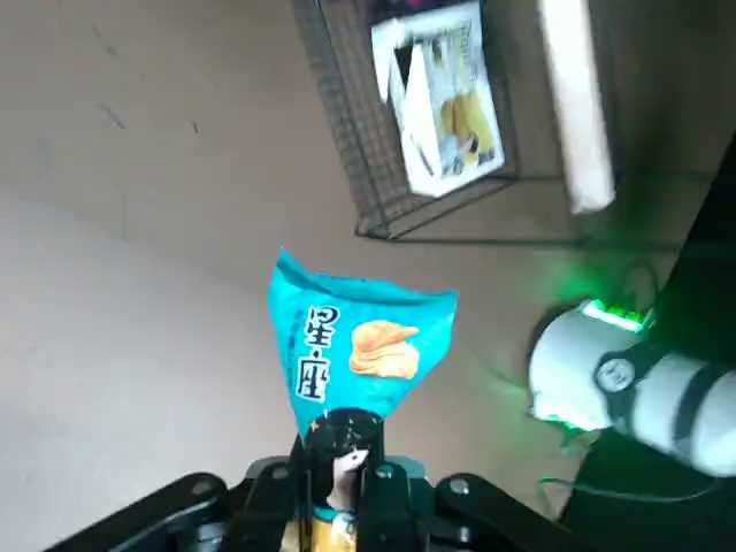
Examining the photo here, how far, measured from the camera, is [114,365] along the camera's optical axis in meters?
0.37

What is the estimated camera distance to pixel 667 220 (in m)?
0.72

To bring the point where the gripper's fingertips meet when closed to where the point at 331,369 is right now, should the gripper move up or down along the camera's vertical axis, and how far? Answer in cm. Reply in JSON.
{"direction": "up", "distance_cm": 2.8}

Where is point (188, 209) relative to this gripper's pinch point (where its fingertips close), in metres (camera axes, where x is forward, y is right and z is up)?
(0.217, -0.144, 0.112)

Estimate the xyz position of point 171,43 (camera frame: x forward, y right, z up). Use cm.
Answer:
(34.3, -15.4, 18.3)

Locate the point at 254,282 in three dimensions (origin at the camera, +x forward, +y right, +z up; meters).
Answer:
(0.412, -0.106, -0.004)

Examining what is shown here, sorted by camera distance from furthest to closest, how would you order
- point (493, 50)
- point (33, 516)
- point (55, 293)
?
point (493, 50) → point (33, 516) → point (55, 293)

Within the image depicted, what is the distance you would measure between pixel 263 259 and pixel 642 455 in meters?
0.68

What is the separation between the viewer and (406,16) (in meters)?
0.41

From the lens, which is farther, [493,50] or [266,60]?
[493,50]

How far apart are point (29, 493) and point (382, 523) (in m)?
0.41

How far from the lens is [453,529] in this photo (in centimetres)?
9.8

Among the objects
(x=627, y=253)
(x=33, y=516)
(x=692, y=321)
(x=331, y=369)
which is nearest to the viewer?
(x=331, y=369)

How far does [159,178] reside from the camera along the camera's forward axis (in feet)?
1.17

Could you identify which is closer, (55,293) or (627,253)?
(55,293)

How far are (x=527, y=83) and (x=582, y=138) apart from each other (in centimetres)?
26.5

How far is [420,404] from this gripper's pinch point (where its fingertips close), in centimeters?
40.2

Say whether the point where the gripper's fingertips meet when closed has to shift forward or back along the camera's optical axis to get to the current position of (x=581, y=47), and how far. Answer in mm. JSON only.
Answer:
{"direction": "forward", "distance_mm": 121}

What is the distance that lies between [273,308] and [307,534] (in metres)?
0.06

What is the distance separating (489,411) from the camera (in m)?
0.60

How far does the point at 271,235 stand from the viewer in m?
0.41

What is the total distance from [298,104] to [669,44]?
1.906ft

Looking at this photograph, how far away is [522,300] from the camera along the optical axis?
59.0cm

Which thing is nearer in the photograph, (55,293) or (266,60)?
(55,293)

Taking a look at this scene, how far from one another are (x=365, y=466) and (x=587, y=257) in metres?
0.61

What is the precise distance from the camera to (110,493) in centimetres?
38.8

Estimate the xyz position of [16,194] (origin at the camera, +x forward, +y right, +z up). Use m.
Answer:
(0.317, -0.253, 0.060)
